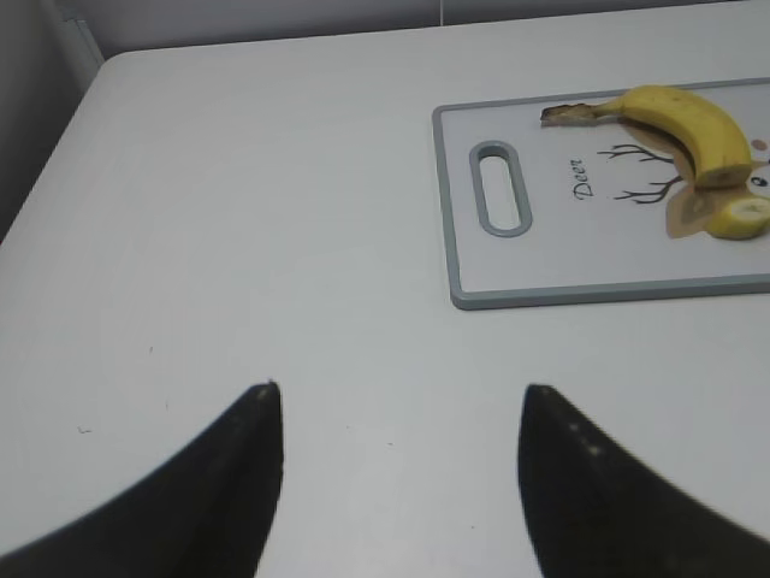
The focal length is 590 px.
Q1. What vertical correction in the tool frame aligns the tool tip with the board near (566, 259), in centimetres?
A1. It's 6.8 centimetres down.

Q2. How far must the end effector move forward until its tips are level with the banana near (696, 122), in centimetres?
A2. Estimated 37.0 centimetres.

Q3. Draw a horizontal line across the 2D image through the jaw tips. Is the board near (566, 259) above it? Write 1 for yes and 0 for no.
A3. 1.

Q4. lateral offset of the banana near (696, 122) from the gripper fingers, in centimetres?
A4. 23.2 centimetres right or so.

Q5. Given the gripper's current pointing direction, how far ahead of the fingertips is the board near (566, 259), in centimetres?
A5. Approximately 29.8 centimetres.

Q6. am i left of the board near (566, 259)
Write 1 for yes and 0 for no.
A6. 1

